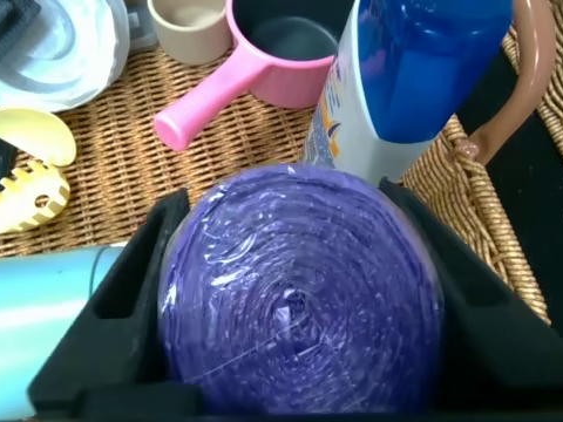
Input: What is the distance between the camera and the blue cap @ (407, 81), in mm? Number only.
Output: 102
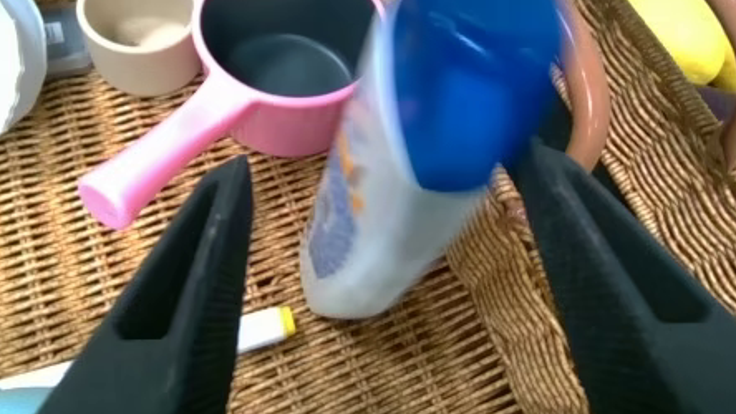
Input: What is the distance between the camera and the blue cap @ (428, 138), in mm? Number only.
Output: 107
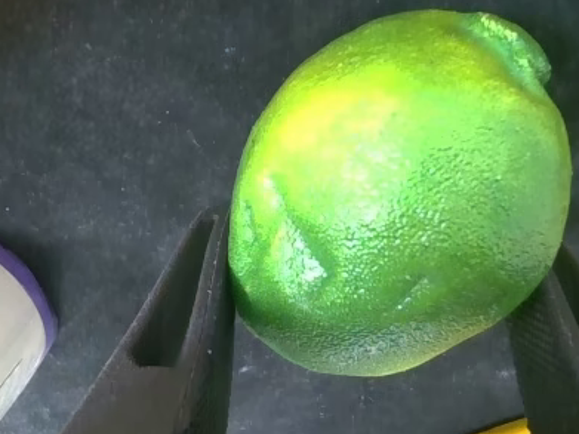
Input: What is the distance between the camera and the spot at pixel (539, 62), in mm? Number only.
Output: 91
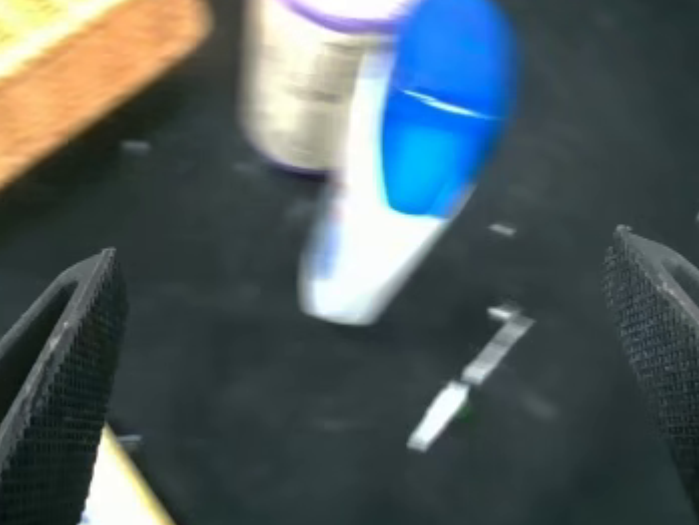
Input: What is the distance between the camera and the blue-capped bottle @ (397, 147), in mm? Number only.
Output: 175
